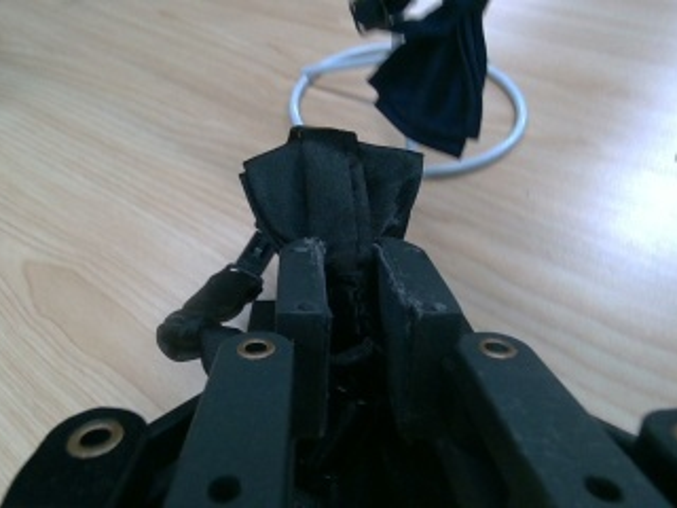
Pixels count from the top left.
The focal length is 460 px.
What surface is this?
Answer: A light wood-grain surface
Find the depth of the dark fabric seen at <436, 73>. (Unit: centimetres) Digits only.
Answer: 16.4
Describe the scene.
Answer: A black gripper with metal-rimmed holes reaches in from the bottom, with a dark, fabric-like item between its jaws. Beyond it, a pale ring lies on a light wood-grain surface, with another dark piece of fabric over part of it. Bright light reflects off the surface on the right.
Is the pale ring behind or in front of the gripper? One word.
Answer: Behind
